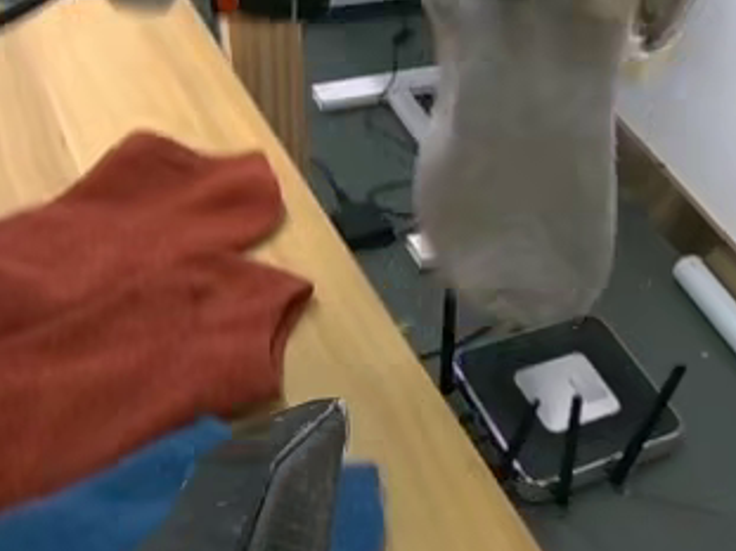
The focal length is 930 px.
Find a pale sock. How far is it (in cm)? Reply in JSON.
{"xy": [526, 36], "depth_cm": 26.3}
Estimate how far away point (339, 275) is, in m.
0.437
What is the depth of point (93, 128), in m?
0.500
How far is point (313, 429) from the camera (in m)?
0.093
